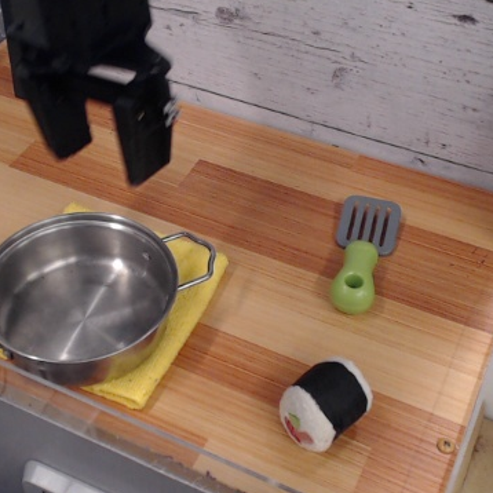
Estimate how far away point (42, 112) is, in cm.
42.9
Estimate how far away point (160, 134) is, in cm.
41.5
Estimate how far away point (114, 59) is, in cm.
37.9
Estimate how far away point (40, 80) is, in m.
0.42
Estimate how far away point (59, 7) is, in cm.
37.6
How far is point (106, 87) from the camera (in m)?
0.40
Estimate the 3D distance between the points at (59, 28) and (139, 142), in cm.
6.3
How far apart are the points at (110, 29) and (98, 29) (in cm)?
0.8
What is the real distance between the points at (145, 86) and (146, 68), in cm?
1.2
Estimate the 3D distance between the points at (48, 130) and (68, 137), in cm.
1.5
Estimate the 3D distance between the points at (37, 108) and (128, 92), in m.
0.07
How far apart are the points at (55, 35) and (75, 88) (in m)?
0.03
